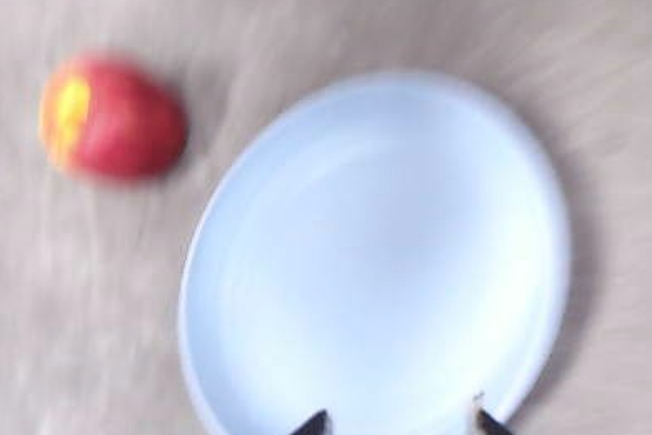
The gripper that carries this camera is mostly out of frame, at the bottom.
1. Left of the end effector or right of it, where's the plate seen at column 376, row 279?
Left
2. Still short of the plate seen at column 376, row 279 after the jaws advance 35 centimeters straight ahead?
No
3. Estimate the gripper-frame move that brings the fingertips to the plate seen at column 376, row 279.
Left 1.4 centimeters, down 5.8 centimeters and forward 22.6 centimeters
